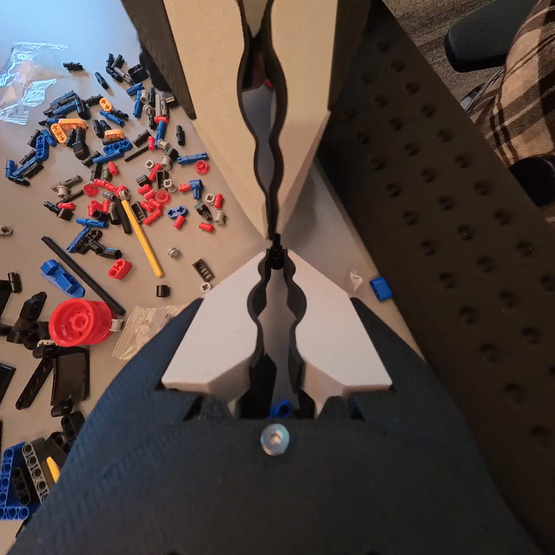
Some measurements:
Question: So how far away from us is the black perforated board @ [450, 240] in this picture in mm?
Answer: approx. 140 millimetres

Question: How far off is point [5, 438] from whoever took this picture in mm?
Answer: approx. 158 millimetres

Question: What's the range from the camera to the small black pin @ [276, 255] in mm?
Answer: approx. 141 millimetres

